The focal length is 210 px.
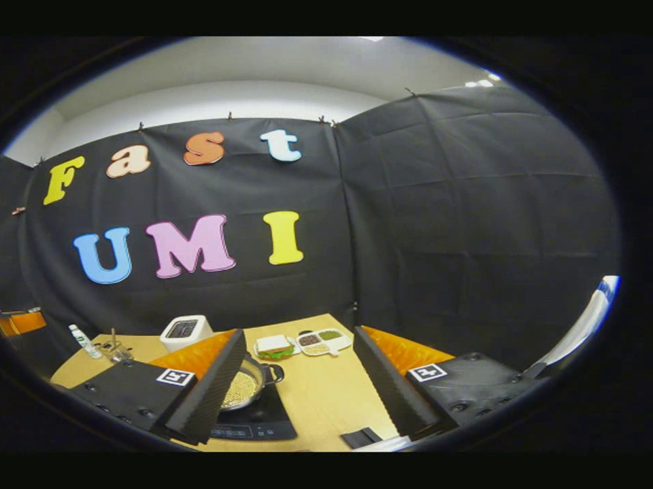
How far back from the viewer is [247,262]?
85.5cm

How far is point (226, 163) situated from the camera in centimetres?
81.2

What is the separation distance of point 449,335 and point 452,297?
200mm

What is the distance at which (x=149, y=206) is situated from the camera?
65.3 cm

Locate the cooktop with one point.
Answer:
(262,422)

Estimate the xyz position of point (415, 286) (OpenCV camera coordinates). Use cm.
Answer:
(40.8, 20.1, 84.6)

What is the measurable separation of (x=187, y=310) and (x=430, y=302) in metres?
1.096

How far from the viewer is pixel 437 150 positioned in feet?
2.119

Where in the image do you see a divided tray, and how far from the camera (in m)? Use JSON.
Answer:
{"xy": [322, 342], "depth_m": 0.610}

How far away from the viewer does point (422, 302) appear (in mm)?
817

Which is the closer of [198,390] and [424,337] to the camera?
[198,390]

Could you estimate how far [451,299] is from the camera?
70.3cm

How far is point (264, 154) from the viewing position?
35.20 inches

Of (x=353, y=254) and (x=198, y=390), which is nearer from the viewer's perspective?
(x=198, y=390)

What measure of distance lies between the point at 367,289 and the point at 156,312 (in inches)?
42.32

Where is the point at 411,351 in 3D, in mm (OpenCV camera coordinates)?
(53, 67, 95)

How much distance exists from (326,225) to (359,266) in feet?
0.945

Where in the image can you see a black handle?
(273, 372)

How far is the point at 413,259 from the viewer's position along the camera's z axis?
2.776 feet

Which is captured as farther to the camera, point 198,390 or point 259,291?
point 259,291
